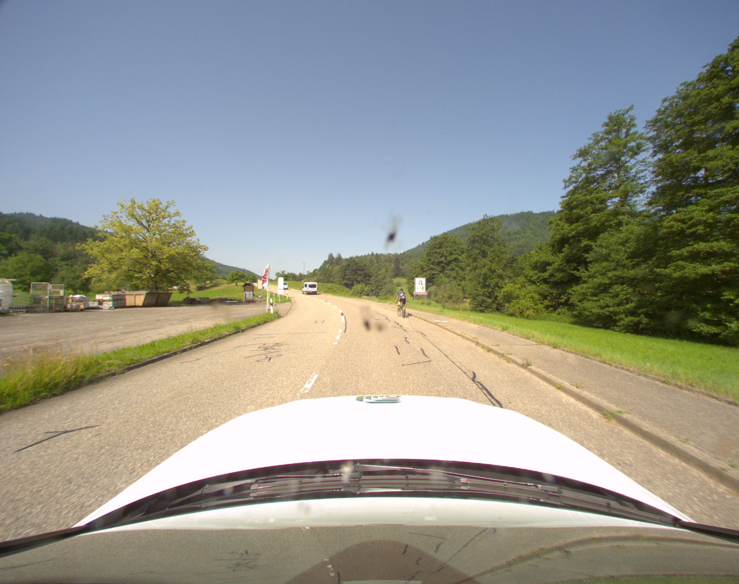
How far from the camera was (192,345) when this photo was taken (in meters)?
8.18

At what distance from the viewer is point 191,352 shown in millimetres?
7546

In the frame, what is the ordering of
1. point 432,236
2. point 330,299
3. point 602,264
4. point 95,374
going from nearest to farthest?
point 95,374 → point 602,264 → point 330,299 → point 432,236

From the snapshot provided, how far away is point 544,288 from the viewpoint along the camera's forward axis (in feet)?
116

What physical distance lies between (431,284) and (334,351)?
70905 millimetres

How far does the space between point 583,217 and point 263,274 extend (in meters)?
42.4

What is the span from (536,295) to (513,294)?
10.2 feet

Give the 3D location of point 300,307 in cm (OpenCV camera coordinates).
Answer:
(-740, 170, 2737)

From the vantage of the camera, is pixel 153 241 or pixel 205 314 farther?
pixel 153 241

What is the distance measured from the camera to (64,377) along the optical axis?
4708mm

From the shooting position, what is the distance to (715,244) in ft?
51.4

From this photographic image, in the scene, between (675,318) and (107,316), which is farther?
(675,318)

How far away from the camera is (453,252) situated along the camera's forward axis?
73.8 metres

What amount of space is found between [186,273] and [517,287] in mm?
40536

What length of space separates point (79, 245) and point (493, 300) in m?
50.0

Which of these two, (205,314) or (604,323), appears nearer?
(205,314)

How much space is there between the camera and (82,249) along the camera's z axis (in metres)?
23.5

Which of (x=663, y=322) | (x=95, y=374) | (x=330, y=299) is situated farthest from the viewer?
(x=330, y=299)

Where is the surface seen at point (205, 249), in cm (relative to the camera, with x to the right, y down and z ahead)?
(-1729, -414, 2829)

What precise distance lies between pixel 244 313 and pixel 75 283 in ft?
313

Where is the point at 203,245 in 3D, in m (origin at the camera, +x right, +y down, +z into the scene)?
(-17.66, -4.52, 28.57)

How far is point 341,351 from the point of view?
7.24 metres

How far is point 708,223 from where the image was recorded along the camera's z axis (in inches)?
667
